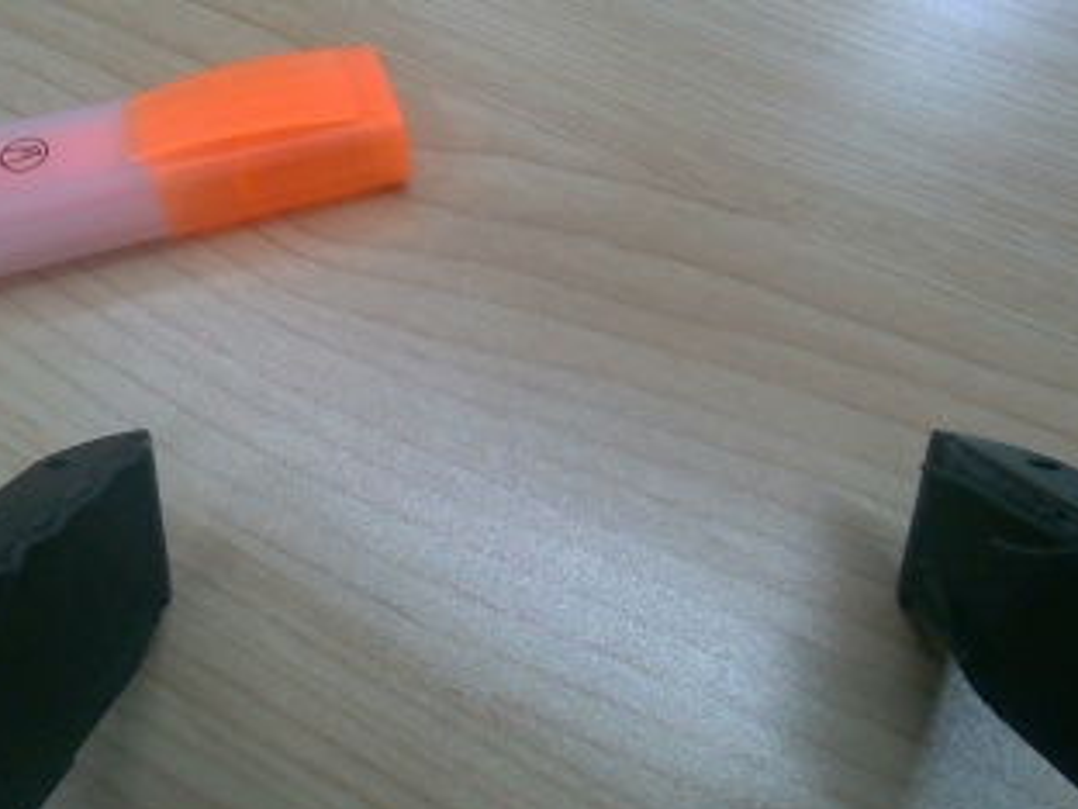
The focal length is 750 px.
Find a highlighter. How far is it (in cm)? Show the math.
Position in the image: (63, 171)
Edge pixels: (45, 118), (76, 256)
Apparent size = √((76 − 45)² + (256 − 118)²) = 141 px
Physical size ≈ 2.2 cm
Depth = focal length × physical size / apparent size = 750 × 2.2 / 141 = 11.7 cm
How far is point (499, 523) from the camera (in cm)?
10.1
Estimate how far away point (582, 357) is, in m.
0.112
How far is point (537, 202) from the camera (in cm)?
12.6
